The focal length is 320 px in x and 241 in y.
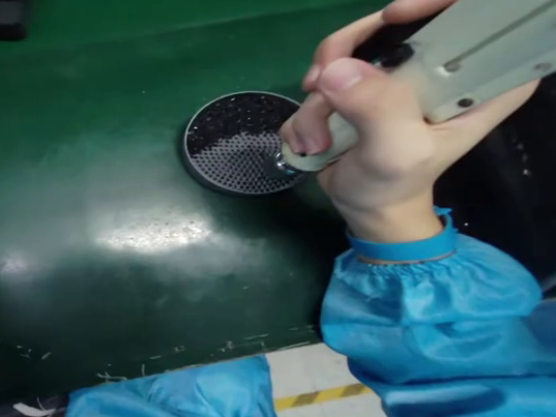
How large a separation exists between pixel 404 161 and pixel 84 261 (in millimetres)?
216

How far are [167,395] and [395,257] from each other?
0.312 metres

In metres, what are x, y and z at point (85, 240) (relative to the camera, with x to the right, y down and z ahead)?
(-0.148, 0.031, 0.237)

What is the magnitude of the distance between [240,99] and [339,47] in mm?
147

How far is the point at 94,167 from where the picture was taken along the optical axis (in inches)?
10.10

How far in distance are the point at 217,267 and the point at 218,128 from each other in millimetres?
158

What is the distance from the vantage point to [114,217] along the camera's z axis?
0.252m

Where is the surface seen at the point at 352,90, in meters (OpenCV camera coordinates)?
(0.025, -0.062, 0.170)

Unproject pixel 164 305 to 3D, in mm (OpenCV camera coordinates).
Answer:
(-85, 106, 254)

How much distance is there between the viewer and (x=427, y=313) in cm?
25.4

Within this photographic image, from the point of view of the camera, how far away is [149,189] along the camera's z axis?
10.72 inches

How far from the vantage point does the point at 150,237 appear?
0.860 feet

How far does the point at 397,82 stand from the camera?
0.552ft

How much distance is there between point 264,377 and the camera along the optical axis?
17.15 inches

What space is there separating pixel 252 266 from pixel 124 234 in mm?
117

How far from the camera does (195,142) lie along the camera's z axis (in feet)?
0.958

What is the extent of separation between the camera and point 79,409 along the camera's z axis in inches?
10.79
